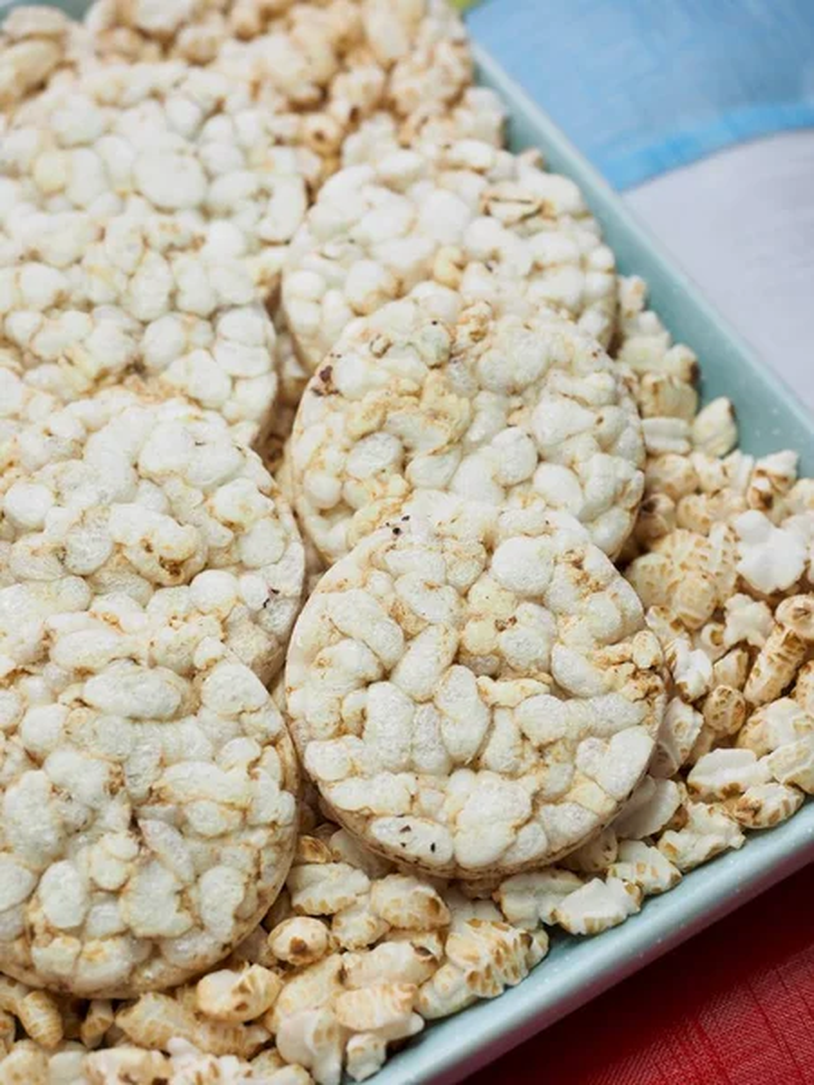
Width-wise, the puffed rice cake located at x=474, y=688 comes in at 87 mm.
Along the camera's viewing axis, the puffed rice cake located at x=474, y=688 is 456 mm out.
